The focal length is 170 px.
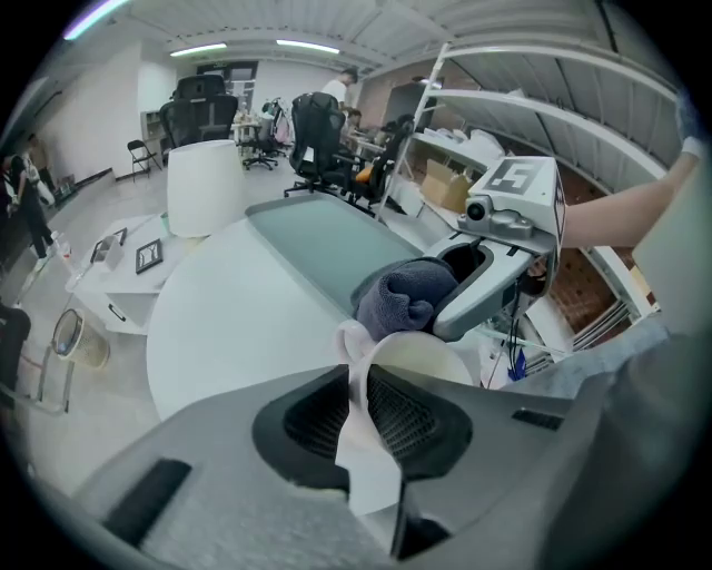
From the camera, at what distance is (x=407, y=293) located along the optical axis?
0.109 meters

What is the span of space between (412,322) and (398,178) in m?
1.696

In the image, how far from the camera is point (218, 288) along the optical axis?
0.601 ft

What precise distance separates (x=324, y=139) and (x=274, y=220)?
1.503m

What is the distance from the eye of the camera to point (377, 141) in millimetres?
2270

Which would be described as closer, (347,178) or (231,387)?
(231,387)

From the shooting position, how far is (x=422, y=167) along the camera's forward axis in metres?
1.799

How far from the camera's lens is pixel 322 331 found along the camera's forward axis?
0.190 m

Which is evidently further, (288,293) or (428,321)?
(288,293)

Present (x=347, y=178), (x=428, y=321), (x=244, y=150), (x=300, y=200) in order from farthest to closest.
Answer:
(x=244, y=150) → (x=347, y=178) → (x=300, y=200) → (x=428, y=321)

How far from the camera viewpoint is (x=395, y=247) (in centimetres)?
35.0

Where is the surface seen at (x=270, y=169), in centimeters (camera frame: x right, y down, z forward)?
(-137.5, -185.2, 226.7)

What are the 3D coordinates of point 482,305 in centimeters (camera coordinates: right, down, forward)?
(8.7, 1.5, 9.9)

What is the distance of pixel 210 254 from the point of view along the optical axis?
0.212 metres

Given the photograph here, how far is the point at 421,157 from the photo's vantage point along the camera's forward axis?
5.849 feet

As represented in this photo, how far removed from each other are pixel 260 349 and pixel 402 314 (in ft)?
0.488

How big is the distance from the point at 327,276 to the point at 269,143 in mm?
3087

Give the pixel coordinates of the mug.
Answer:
(427, 362)
